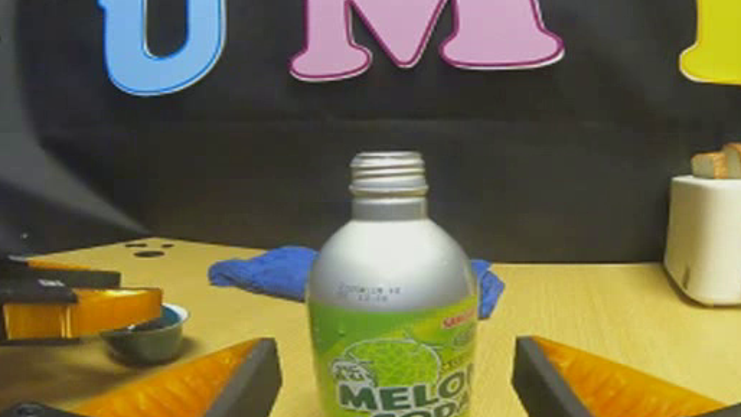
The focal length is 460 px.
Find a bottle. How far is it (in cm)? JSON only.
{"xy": [394, 292], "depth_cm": 14.3}
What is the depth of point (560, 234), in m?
0.531
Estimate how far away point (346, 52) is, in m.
0.569
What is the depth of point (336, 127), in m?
0.592
